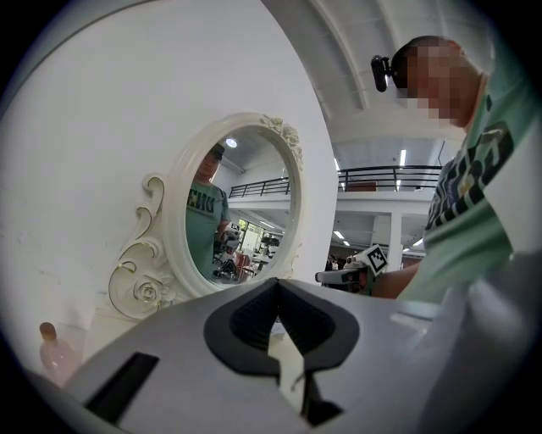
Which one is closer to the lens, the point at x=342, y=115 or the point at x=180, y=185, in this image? Looks like the point at x=180, y=185.
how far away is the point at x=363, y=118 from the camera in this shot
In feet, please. 10.7 feet or so.
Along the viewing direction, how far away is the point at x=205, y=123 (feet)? Maybe 0.9 feet.
